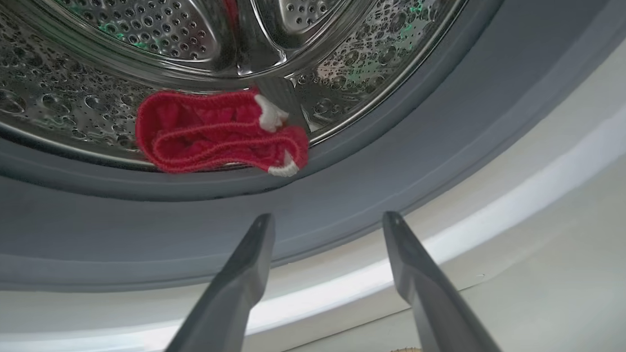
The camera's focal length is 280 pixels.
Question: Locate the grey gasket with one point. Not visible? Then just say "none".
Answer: (x=358, y=161)

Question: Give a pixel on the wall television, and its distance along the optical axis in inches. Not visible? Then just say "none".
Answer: none

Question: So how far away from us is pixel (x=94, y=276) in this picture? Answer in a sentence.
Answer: The range from the camera to pixel (x=94, y=276) is 5.1in.

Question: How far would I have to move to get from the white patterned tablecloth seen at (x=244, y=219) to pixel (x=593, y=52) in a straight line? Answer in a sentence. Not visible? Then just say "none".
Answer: none

